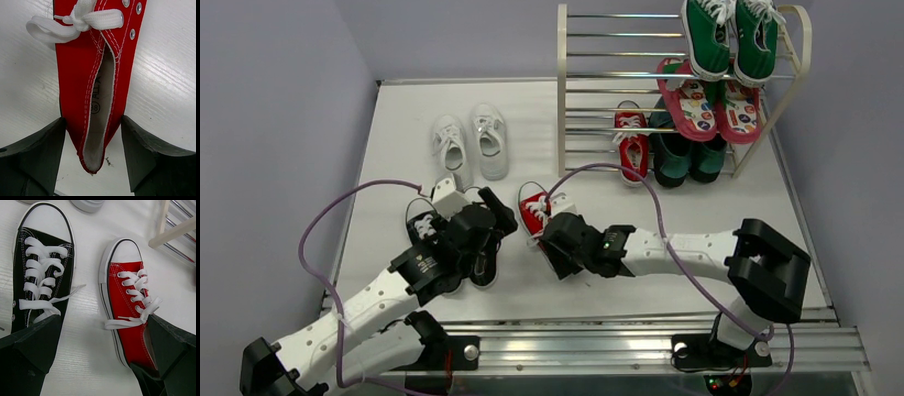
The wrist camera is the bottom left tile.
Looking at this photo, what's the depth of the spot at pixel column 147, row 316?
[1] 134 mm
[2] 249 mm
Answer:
2
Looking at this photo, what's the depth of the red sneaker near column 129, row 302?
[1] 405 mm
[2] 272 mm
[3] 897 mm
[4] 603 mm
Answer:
2
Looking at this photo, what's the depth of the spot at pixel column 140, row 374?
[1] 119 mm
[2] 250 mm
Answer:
2
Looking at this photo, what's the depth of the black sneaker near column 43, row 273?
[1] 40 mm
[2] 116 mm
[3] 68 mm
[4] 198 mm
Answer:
4
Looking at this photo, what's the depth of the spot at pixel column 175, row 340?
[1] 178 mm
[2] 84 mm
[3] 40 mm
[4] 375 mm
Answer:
2
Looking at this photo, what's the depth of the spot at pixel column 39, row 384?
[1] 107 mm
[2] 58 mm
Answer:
1
